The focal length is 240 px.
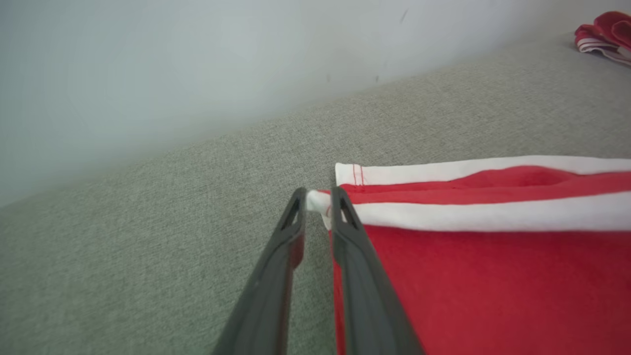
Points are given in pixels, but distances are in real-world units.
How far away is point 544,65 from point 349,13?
0.718 feet

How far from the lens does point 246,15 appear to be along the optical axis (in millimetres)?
232

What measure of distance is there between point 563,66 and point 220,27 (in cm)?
35.7

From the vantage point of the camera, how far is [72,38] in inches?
7.28

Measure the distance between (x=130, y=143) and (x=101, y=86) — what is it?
2.67 inches

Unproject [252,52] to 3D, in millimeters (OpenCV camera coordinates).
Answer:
(-67, -148, 260)

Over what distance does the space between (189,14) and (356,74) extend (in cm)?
21.8

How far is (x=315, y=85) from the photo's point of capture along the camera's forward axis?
0.324 metres

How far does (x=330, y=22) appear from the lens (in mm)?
275

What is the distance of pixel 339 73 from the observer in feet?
1.075

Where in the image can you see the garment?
(493, 286)

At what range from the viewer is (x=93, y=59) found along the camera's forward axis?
0.202m

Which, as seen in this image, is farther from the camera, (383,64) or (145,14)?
(383,64)

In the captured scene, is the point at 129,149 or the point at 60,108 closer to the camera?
the point at 60,108

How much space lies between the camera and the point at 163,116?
26.4 cm

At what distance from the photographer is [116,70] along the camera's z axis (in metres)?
0.215

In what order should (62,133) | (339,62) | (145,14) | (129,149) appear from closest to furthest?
(145,14)
(62,133)
(129,149)
(339,62)

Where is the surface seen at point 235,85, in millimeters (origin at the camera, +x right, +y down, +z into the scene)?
(-91, -119, 277)
